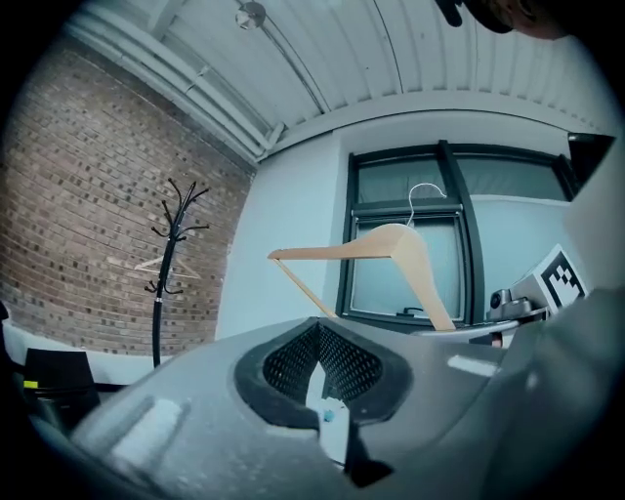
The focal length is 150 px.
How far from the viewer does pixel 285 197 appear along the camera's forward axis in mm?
1224

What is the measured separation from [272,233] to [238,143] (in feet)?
3.47

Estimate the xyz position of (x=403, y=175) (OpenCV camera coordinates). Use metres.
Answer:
(0.810, -0.661, 1.139)

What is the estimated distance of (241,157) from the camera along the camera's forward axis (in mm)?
1457

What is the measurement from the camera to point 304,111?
1191mm

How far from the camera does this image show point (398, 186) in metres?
1.14

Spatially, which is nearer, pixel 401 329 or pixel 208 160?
pixel 401 329

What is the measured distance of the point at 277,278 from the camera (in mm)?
1012

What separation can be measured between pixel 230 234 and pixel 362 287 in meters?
1.35

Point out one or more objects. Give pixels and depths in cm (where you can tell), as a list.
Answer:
- coat rack (163, 270)
- metal hook (426, 184): 99.7 cm
- held hanger (391, 242)

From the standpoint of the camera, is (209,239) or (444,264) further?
(209,239)

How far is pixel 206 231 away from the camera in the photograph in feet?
3.90

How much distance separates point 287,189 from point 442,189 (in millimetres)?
1336

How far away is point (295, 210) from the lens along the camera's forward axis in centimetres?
112.2

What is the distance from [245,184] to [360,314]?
1750 millimetres

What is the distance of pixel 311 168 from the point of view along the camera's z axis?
1.19 metres

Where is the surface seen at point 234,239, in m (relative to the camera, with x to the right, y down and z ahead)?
(-0.834, -0.086, 1.433)

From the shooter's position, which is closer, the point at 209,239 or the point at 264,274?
the point at 264,274
